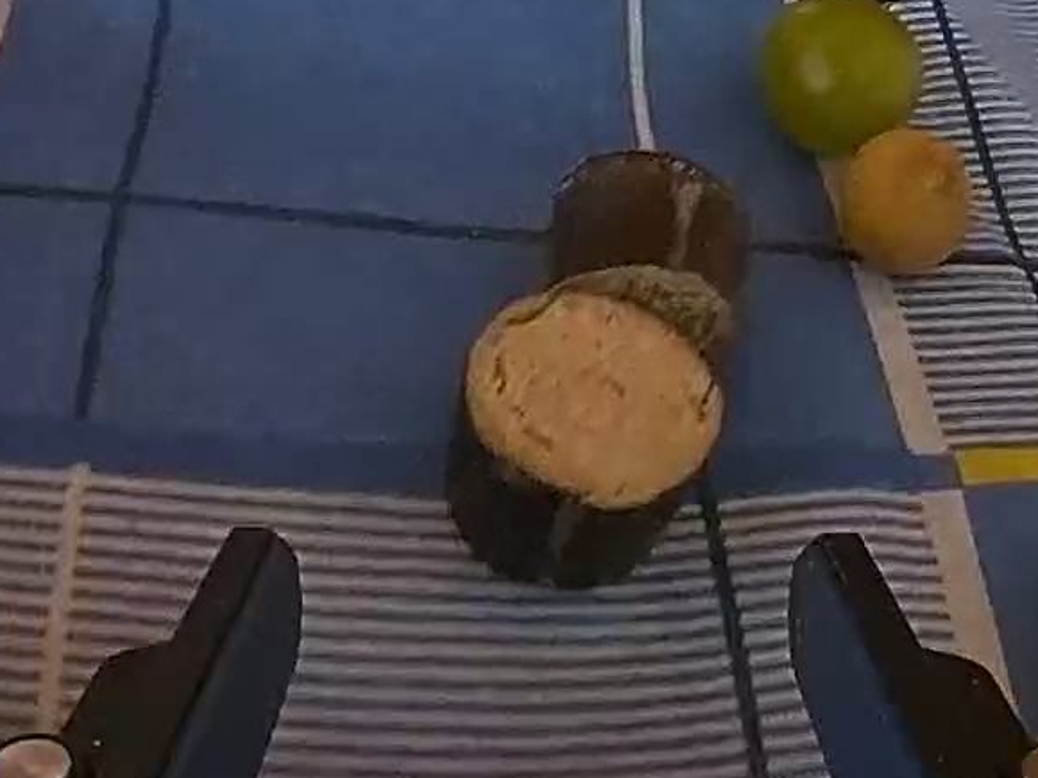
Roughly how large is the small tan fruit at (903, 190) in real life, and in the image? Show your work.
Physical span ≈ 2.6 cm
Opposite edges: (903, 127), (903, 272)
Apparent span = 272 − 127 = 145 px
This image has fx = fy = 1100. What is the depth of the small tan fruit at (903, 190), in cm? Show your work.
Depth = focal length × physical span ÷ apparent span = 1100 × 2.6 ÷ 145 = 19.7 cm
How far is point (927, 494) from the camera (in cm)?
16.5
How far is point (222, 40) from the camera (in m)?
0.196
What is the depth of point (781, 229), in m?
0.196
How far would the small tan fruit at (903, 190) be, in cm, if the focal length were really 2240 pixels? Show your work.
Depth = focal length × physical span ÷ apparent span = 2240 × 2.6 ÷ 145 = 40.2 cm
